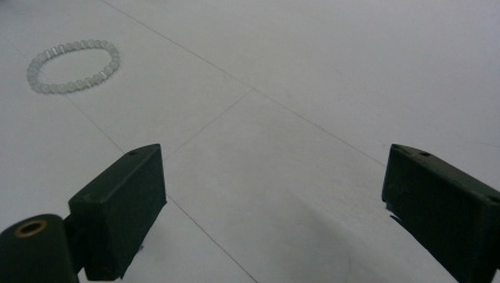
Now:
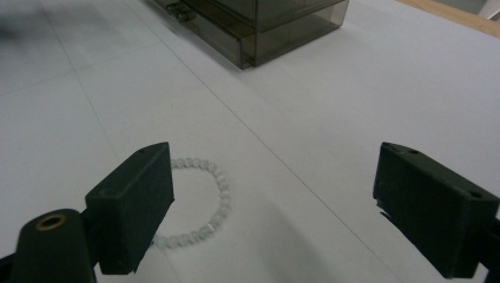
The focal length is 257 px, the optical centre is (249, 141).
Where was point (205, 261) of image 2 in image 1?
[100, 96]
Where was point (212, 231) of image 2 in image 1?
[106, 81]
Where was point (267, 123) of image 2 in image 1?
[154, 17]
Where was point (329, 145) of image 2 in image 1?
[203, 24]
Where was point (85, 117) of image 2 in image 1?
out of view
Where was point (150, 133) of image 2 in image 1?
[50, 34]
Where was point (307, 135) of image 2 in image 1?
[186, 20]
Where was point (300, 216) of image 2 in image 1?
[176, 64]
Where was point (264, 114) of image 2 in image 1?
[152, 13]
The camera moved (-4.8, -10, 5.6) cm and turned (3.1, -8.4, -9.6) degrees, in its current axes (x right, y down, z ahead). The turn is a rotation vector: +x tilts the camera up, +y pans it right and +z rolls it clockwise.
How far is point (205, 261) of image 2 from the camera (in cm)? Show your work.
Same point in image 1: (100, 96)
Lens distortion: small
With the camera's turn undone = (100, 96) rotated by (-3.1, 8.4, 9.6) degrees = (155, 93)
Shift in y = 93 - 261 = -168 px
Pixels from centre = 93 - 141 = -48 px
Depth = (focal length * move down - pixels from centre * move ahead) / shift = (257 * (-10) - (-48) * 5.6) / (-168) = (-2570 - (-268.8)) / (-168) = -2301.2 / (-168) = 13.7 cm
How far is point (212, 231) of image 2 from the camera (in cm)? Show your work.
Same point in image 1: (106, 81)
Lens distortion: small
With the camera's turn undone = (106, 81) rotated by (-3.1, 8.4, 9.6) degrees = (163, 81)
Shift in y = 81 - 231 = -150 px
Pixels from centre = 81 - 141 = -60 px
Depth = (focal length * move down - pixels from centre * move ahead) / shift = (257 * (-10) - (-60) * 5.6) / (-150) = (-2570 - (-336)) / (-150) = -2234 / (-150) = 14.9 cm
